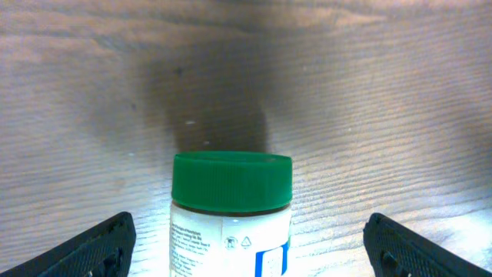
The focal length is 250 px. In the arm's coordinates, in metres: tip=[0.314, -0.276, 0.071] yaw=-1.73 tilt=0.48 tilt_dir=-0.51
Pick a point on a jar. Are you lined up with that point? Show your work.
Jar: at (229, 233)
Going straight down, the gripper lands at: (240, 217)
Error right in the image ~ -0.005 m
Error up in the image ~ -0.007 m
Image right, in the arm's axes = (cos(yaw), sin(yaw)) = (cos(-1.73), sin(-1.73)) = (-0.159, -0.987)
Image up, in the arm's axes = (-sin(yaw), cos(yaw)) = (0.987, -0.159)
Move = error right * image right + error up * image up = -0.005 * (-0.159, -0.987) + (-0.007) * (0.987, -0.159) = (-0.006, 0.006) m
Target = tip + move = (0.314, -0.276) + (-0.006, 0.006) = (0.308, -0.270) m
Length of the move = sqrt((-0.006)**2 + 0.006**2) = 0.008 m
Lined up (within 0.02 m)? 0.008 < 0.02, so yes
